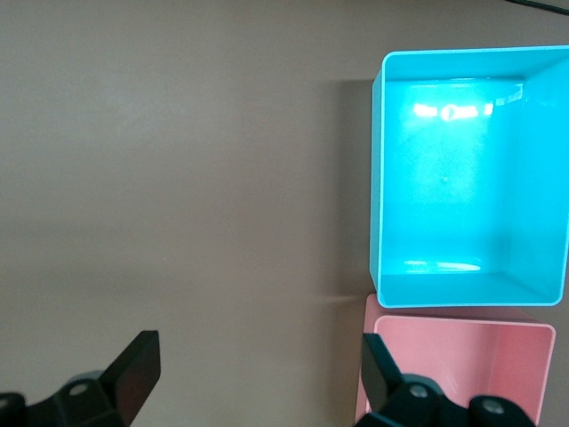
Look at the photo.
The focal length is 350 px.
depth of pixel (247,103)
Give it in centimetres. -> 51.0
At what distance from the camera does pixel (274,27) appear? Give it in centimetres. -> 49.1
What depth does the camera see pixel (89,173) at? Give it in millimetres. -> 534
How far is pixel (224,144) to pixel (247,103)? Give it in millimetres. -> 70
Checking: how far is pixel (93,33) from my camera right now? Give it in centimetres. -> 50.0
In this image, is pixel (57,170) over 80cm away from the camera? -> No
